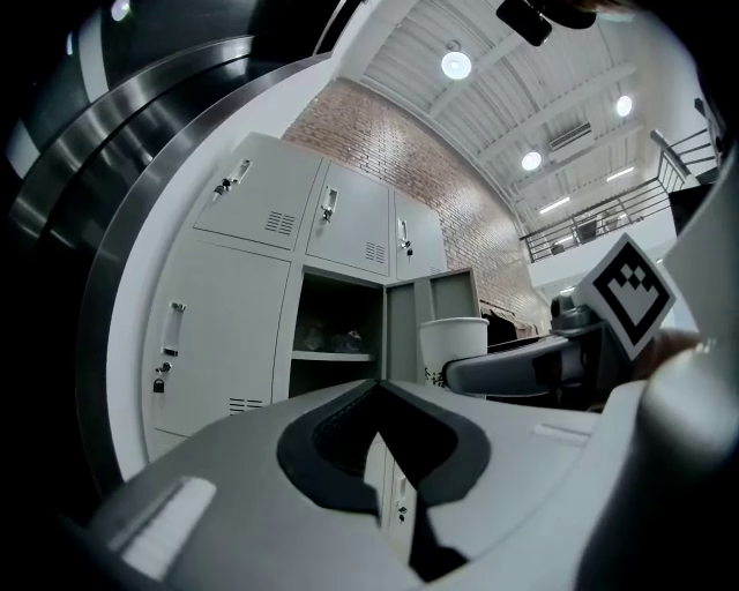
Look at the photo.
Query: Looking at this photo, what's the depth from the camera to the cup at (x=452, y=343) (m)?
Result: 0.139 metres
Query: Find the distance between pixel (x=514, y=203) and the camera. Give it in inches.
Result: 126.6 inches
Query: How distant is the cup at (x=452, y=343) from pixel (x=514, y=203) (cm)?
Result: 506.9 centimetres
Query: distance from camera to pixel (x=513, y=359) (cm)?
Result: 9.1 centimetres
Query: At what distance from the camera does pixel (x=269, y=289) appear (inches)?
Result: 14.1 inches
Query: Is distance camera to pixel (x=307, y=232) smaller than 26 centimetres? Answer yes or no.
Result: No
